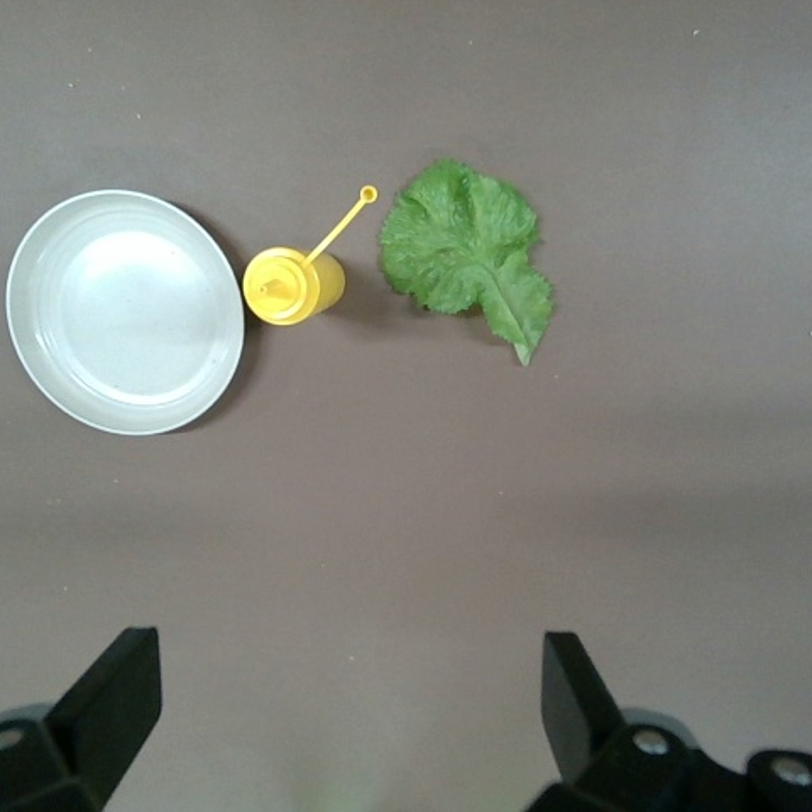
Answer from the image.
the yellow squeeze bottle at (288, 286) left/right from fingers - 5.3 centimeters to the left.
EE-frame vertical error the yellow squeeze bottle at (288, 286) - 10.5 centimeters up.
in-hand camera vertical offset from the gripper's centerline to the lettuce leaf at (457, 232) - 15.6 centimeters up.
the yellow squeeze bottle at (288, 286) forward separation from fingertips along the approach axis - 24.1 centimeters.
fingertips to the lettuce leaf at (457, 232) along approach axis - 36.7 centimeters.
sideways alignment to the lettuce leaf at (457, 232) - 5.9 centimeters to the right.
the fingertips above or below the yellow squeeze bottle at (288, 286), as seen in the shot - Below.
